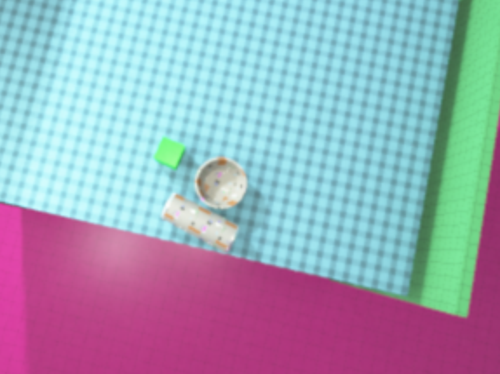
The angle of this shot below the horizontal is 82 degrees.
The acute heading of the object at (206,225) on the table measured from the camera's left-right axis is 27 degrees.
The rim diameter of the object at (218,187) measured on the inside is 8 cm.
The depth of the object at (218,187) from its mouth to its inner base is 3 cm.
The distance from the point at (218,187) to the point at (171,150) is 11 cm.
